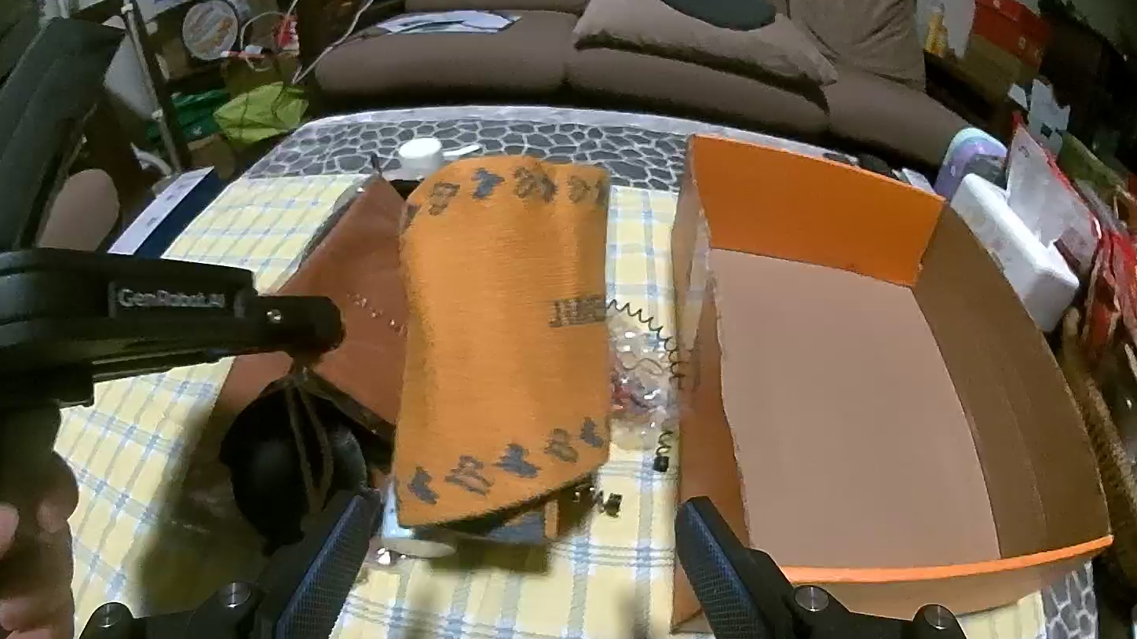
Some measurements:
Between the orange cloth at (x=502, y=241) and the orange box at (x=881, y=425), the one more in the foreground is the orange cloth.
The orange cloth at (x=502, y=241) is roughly 0.074 meters across.
